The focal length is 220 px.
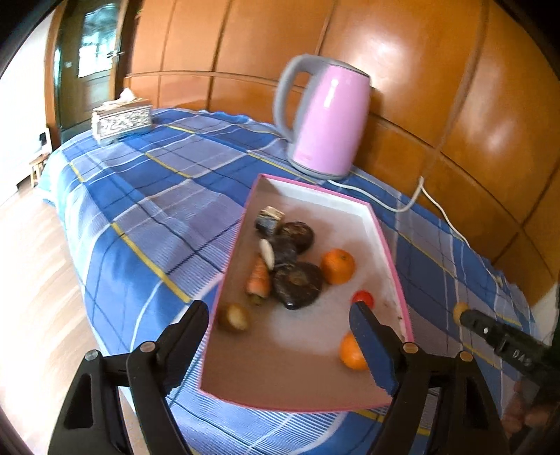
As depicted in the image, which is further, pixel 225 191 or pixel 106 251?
pixel 225 191

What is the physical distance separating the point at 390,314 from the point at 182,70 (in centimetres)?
102.5

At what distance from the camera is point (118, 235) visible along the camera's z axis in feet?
0.694

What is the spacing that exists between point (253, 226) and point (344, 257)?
11.6cm

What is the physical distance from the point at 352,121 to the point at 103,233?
44.4 cm

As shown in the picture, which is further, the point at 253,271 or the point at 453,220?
the point at 453,220

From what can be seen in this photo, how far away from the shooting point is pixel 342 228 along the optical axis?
12.16 inches

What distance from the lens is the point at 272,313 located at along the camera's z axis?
192mm

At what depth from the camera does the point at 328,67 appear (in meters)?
0.275

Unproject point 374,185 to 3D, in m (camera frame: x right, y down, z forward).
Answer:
(0.232, -0.139, 0.466)

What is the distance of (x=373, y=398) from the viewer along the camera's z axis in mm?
145

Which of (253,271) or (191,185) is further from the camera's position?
(191,185)

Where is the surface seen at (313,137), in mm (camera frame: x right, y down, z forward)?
(67, -199, 366)

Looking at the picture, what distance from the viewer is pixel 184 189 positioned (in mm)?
303

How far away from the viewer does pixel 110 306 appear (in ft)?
0.624

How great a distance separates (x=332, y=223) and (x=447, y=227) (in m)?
0.374

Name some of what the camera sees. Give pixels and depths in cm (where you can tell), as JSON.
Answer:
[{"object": "wooden floor", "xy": [30, 279]}, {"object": "silver tissue box", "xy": [120, 119], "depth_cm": 36.6}, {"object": "carrot", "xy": [260, 279], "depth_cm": 19.3}, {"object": "pink kettle", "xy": [325, 119], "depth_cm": 33.7}, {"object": "tray", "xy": [303, 356], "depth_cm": 16.8}, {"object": "small brown fruit", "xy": [234, 317], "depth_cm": 15.7}]

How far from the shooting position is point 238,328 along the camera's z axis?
0.517ft
